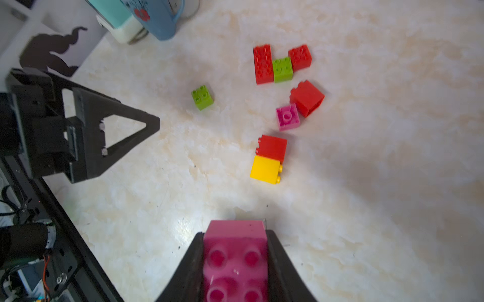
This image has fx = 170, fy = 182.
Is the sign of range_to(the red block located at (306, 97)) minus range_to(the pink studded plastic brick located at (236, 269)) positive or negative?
Positive.
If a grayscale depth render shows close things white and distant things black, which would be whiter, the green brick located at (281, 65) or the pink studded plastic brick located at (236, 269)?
The pink studded plastic brick.
